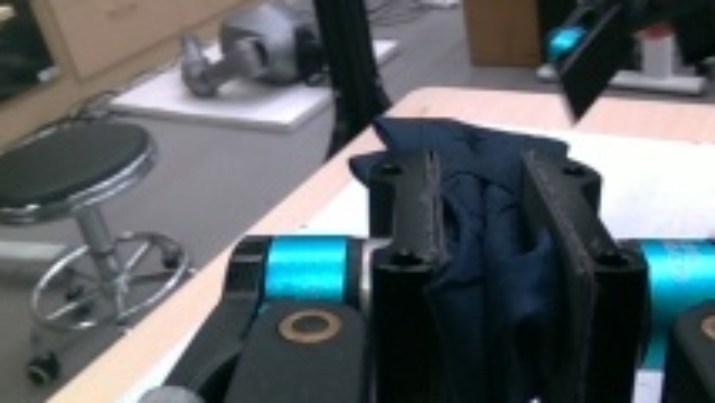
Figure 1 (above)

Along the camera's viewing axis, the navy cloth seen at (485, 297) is 8.6 cm out.
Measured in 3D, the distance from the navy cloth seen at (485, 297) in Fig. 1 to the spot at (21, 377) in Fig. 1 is 163.7 cm.
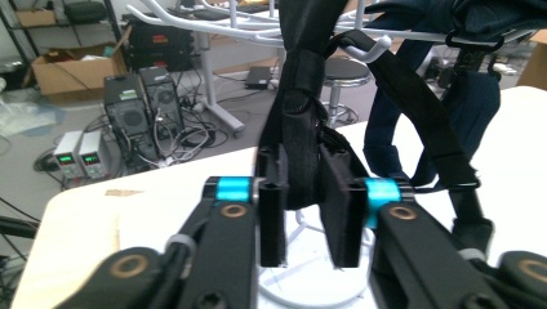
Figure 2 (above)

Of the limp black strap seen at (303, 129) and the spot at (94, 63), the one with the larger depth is the spot at (94, 63).
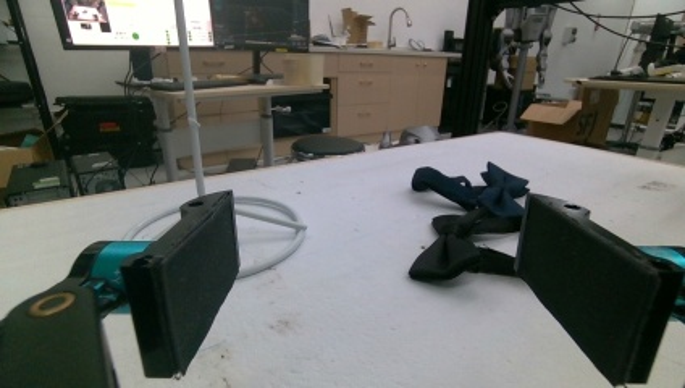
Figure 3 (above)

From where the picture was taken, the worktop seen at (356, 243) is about 27.3 cm away.
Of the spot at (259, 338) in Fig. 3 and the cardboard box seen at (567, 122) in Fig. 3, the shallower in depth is the spot at (259, 338) in Fig. 3.
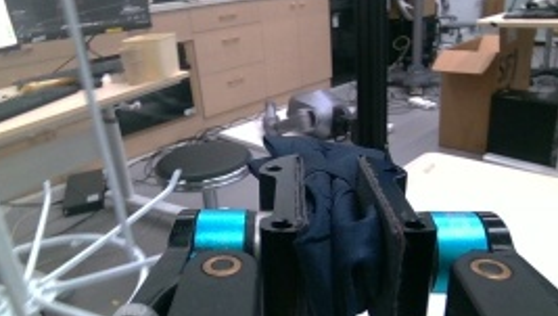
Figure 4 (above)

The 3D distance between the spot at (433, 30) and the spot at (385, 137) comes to 248.8 cm.
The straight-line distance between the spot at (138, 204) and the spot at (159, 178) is 68.4 cm.
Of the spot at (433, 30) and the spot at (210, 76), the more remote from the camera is the spot at (433, 30).
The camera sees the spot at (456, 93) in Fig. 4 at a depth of 228.2 cm.
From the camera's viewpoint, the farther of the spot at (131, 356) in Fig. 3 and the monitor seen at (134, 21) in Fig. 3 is the monitor seen at (134, 21) in Fig. 3.
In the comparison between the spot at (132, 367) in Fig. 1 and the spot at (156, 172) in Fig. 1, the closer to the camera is the spot at (132, 367) in Fig. 1.
